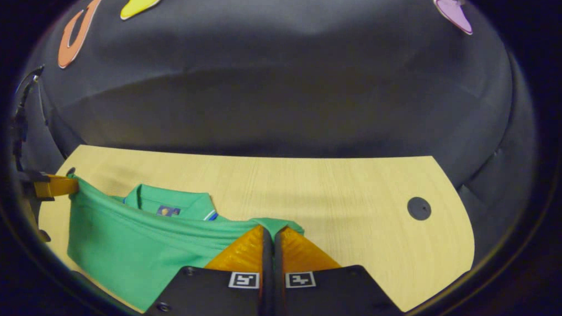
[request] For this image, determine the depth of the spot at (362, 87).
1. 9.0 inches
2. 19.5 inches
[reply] 1
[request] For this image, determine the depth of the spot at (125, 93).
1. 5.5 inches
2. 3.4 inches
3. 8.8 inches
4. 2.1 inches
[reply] 3
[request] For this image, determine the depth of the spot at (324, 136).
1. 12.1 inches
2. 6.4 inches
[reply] 1
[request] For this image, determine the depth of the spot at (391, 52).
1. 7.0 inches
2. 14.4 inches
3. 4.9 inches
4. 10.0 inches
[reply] 1
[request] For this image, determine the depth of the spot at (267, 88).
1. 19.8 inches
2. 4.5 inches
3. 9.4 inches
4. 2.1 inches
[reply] 3
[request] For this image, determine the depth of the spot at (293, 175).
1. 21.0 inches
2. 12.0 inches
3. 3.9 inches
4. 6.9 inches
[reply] 2
